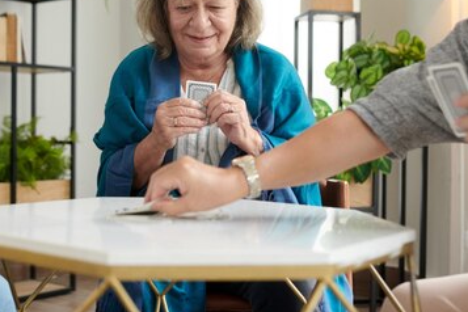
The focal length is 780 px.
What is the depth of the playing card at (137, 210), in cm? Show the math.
Edge pixels: (116, 213), (158, 213)
Actual size ≈ 7.1 cm
Size in the image = 158 - 116 = 42 px
Depth = focal length · actual size / size in the image = 780 · 7.1 / 42 = 131.9 cm
